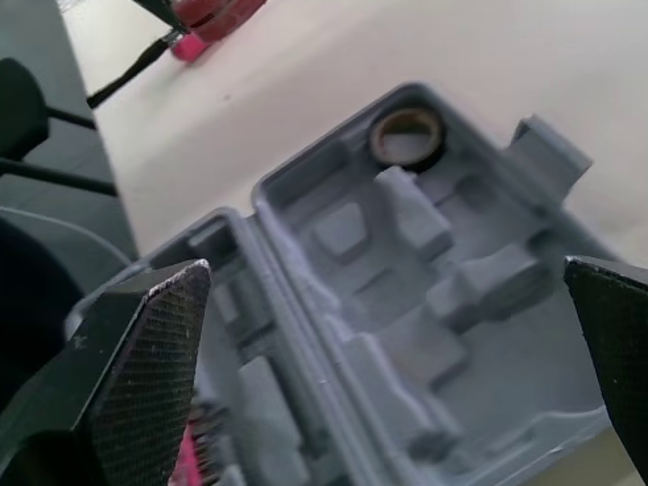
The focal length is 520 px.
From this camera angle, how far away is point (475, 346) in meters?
0.221

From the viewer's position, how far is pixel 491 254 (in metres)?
0.234

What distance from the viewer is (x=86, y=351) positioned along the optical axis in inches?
2.56

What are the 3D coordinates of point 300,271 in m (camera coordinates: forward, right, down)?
(0.263, -0.012, 0.014)

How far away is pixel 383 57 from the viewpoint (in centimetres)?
34.0

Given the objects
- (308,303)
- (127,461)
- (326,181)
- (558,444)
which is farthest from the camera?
(326,181)

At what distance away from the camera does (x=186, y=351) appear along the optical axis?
3.52 inches

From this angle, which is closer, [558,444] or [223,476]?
[558,444]

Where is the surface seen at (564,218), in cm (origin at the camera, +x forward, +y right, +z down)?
(21.8, 10.3, -1.1)

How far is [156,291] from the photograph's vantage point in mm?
78

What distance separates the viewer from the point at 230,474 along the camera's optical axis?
0.725ft

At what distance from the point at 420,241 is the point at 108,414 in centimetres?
19.7

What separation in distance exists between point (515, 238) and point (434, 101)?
92 millimetres

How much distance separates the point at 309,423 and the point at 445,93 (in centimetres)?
20.0

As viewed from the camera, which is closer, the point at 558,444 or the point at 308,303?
the point at 558,444

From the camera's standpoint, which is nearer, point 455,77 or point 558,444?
point 558,444

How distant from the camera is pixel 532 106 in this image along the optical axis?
0.274 meters

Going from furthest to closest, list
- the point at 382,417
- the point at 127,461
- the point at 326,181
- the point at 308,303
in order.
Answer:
the point at 326,181 → the point at 308,303 → the point at 382,417 → the point at 127,461

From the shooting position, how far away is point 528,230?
0.232m

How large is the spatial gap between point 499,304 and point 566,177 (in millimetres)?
61

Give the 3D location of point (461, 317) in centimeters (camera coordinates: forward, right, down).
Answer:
(22.4, 6.0, 3.2)

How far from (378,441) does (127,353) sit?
0.157 meters

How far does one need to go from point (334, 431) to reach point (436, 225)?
103 mm
